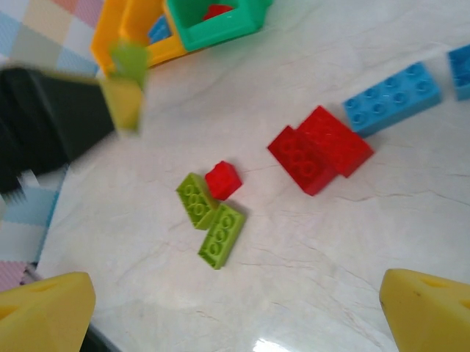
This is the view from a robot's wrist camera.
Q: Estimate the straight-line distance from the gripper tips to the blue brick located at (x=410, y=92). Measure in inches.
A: About 8.1 inches straight-line.
